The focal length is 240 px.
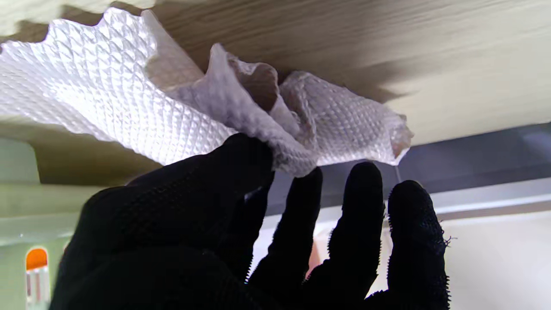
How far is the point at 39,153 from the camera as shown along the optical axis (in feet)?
0.585

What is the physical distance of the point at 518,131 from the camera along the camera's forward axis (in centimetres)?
38.1

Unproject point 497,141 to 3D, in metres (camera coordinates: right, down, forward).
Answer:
(0.381, -0.031, 0.385)

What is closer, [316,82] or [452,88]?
[316,82]

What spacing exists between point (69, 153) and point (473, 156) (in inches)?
21.46

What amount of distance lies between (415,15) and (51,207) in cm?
21.6

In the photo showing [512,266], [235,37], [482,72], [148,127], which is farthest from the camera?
[512,266]

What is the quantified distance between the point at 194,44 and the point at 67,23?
0.040m

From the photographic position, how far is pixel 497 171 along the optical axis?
1.248ft

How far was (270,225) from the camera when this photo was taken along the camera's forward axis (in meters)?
0.488

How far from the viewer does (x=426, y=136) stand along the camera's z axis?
34.7cm

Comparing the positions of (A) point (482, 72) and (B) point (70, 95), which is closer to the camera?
(B) point (70, 95)

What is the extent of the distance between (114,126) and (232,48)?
0.076 m

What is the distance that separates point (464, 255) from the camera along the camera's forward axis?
381 mm

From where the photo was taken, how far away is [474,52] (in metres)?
0.131

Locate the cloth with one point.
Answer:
[185,112]

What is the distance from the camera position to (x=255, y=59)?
10.8 centimetres

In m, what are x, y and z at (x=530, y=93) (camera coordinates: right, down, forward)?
(0.254, -0.064, 0.222)
